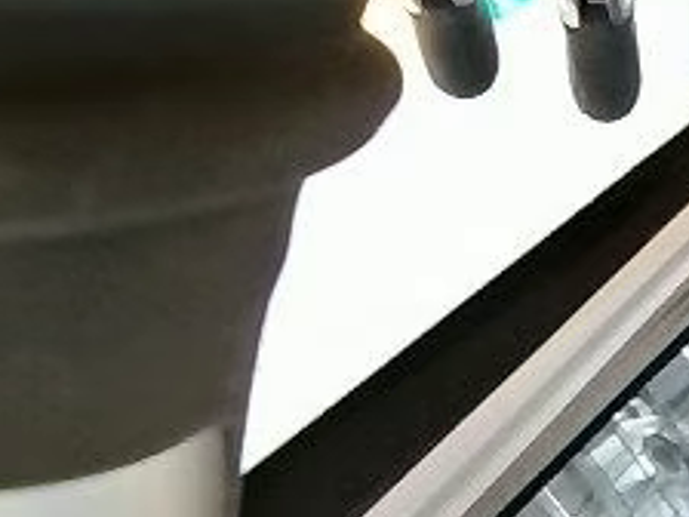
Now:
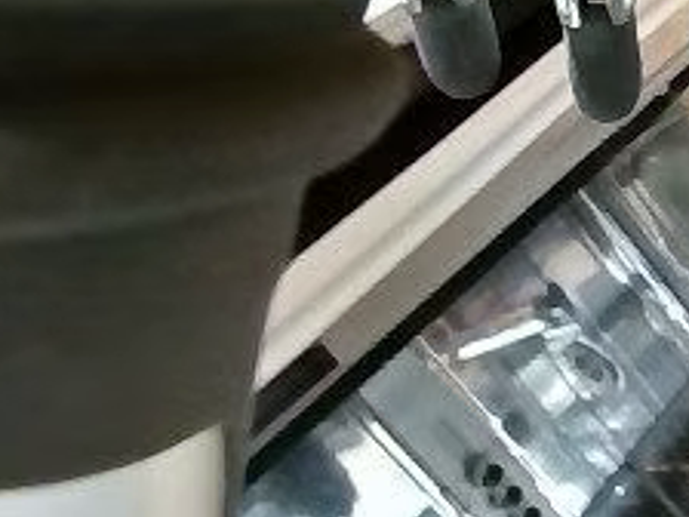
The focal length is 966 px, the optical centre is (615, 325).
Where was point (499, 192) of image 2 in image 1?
[595, 388]
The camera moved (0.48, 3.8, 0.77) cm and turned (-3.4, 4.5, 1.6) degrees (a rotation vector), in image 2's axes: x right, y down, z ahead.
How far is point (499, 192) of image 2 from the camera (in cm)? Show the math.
In image 1: (595, 388)
Lens distortion: small
Without the rotation = (595, 388) rotated by (3.4, -4.5, -1.6) degrees = (520, 332)
Disparity in y = 332 - 192 = 140 px
Pixels from centre = 332 - 325 = 7 px
Depth = (focal length × move down - pixels from centre × move ahead) / disparity = (966 × 3.8 - 7 × 0.77) / 140 = (3670.8 - 5.39) / 140 = 3665.41 / 140 = 26.2 cm
